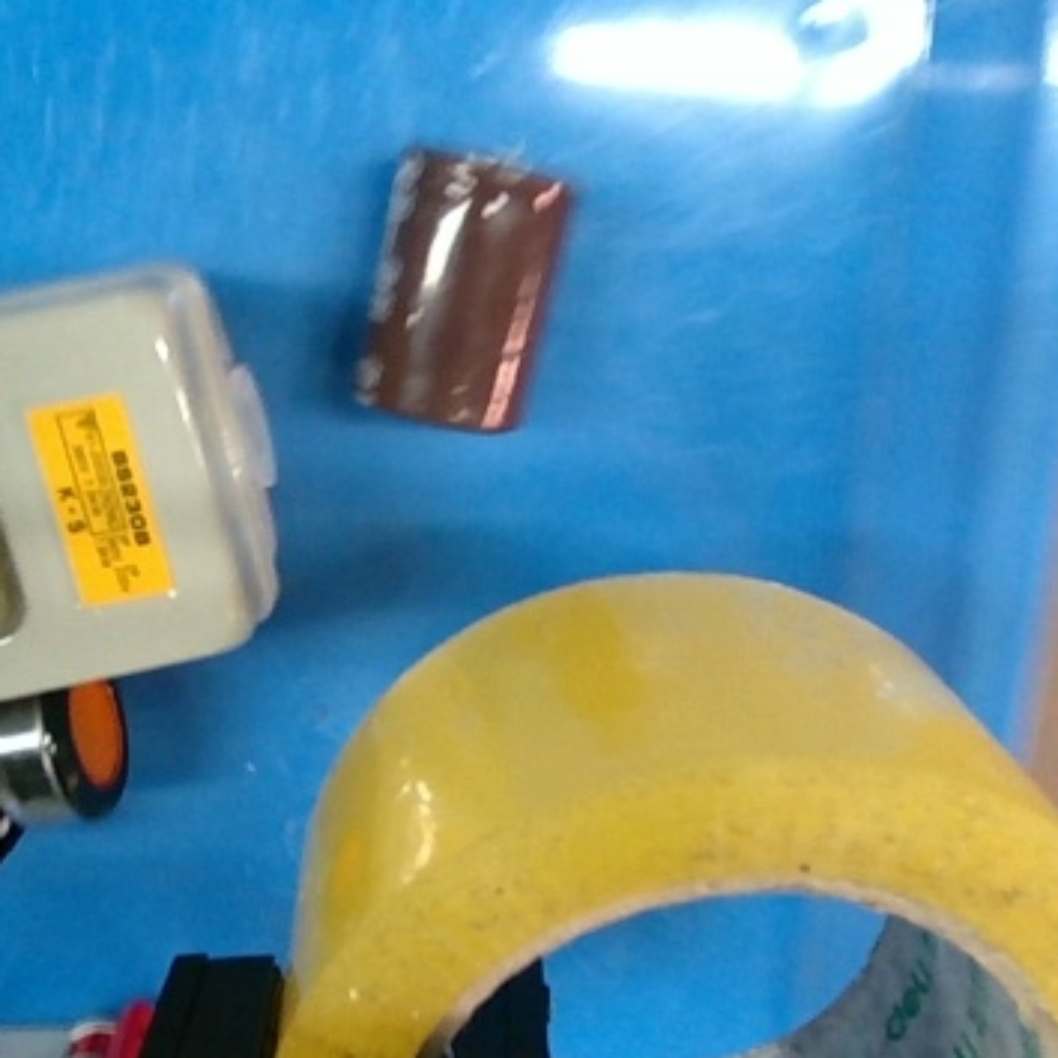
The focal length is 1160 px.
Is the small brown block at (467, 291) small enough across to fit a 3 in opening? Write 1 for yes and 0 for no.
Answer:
1
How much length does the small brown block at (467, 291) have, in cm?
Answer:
4.2
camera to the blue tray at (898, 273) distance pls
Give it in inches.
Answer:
8.2
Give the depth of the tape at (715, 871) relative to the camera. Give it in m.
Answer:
0.111
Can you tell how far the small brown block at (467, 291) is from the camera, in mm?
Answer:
187
